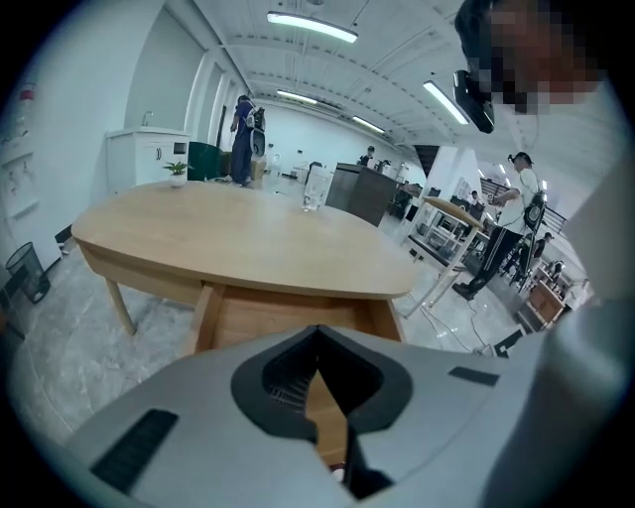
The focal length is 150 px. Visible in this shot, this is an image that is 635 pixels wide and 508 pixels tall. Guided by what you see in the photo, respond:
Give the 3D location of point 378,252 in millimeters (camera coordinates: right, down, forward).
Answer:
(158, 0, 365)

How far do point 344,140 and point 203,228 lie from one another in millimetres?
5578

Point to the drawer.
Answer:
(288, 317)

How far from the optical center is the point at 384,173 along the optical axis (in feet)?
5.051

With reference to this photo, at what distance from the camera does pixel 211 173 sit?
2.016 meters

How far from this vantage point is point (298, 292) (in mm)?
199

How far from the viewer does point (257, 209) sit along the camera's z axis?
1.247 ft

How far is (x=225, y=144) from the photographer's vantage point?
3.294 meters

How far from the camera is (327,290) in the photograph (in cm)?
20.5

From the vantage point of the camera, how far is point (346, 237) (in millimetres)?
387

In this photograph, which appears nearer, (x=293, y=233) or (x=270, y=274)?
(x=270, y=274)

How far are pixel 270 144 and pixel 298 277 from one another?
5.643 m

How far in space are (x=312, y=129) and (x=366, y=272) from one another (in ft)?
18.166

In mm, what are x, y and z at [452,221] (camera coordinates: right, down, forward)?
(3178, -722, 2727)

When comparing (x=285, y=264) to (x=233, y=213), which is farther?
(x=233, y=213)

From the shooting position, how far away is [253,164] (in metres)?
2.985

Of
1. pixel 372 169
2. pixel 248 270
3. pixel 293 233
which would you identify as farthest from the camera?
pixel 372 169

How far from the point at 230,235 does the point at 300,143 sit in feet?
17.697
